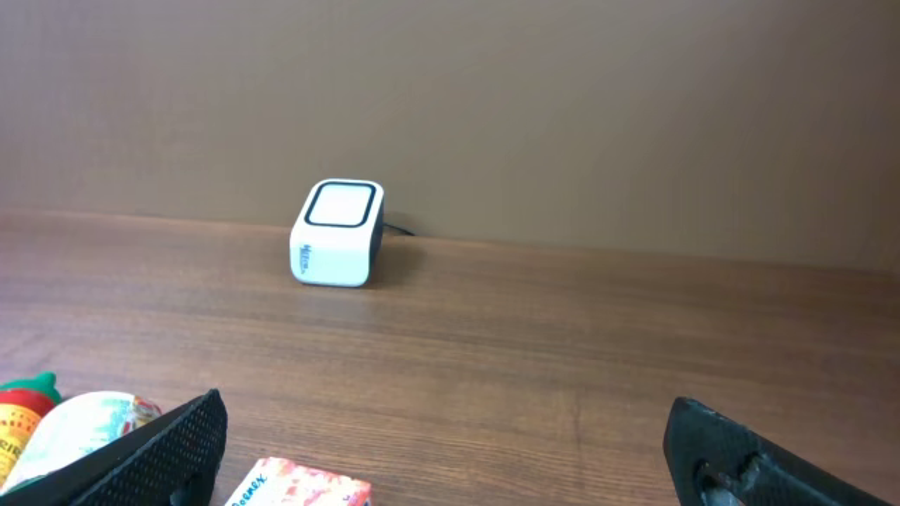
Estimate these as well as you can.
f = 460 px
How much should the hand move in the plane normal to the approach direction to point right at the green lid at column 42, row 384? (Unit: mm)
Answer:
Move the gripper 277 mm left and 140 mm down.
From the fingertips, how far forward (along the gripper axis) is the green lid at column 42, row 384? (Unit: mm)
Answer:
170 mm ahead.
